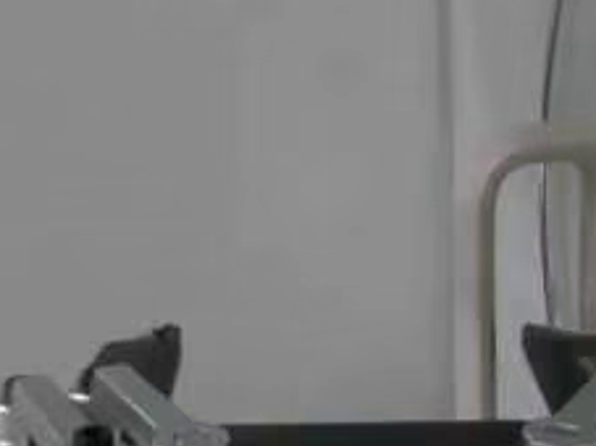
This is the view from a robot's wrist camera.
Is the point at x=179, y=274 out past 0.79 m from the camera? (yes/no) no
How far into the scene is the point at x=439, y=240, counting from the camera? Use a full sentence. The camera is separated from the point at x=439, y=240 by 59.1 cm.
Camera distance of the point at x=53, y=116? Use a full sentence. In this image, the depth of the point at x=53, y=116 is roughly 56.4 cm.
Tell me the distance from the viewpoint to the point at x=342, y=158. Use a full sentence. From where the picture was taken, the point at x=342, y=158 is about 57.5 cm away.
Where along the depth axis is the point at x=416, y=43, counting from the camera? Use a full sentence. The point at x=416, y=43 is at a depth of 55.6 cm.
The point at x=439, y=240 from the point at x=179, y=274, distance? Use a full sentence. The segment joining the point at x=439, y=240 and the point at x=179, y=274 has a length of 17.8 cm.
